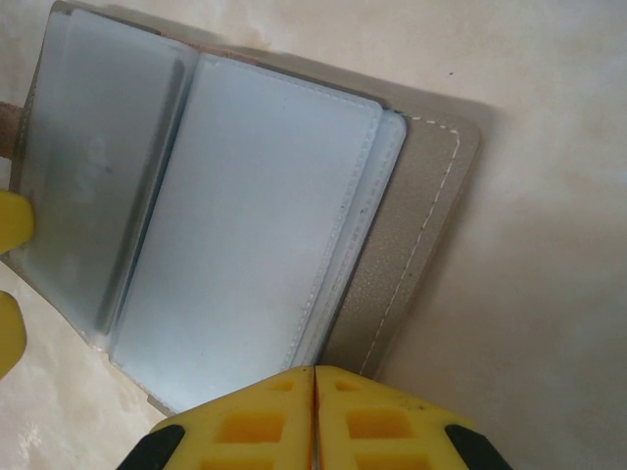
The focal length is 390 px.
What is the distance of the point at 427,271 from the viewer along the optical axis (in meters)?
0.085

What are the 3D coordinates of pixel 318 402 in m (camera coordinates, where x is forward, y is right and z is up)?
(0.074, 0.001, -0.032)

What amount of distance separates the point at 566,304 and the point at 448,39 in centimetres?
6.0

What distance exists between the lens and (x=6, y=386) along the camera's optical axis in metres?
0.162

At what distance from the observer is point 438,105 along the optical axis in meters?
0.084

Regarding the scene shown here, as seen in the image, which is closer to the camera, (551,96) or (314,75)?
(551,96)

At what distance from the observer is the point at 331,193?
0.085 metres

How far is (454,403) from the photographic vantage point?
3.28 inches

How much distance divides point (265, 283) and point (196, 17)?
3.30 inches

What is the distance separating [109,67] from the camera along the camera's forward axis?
0.115 metres

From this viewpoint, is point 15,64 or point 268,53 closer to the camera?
point 268,53

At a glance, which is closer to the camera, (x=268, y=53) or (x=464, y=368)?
(x=464, y=368)

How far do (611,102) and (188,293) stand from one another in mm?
102

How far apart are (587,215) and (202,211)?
86 millimetres

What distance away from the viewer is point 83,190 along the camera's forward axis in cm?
12.2

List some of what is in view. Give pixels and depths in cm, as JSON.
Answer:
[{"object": "open card holder", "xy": [421, 215], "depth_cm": 8.2}]

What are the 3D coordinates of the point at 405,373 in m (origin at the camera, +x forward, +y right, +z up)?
(0.088, 0.021, -0.031)

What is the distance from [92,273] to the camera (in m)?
0.121
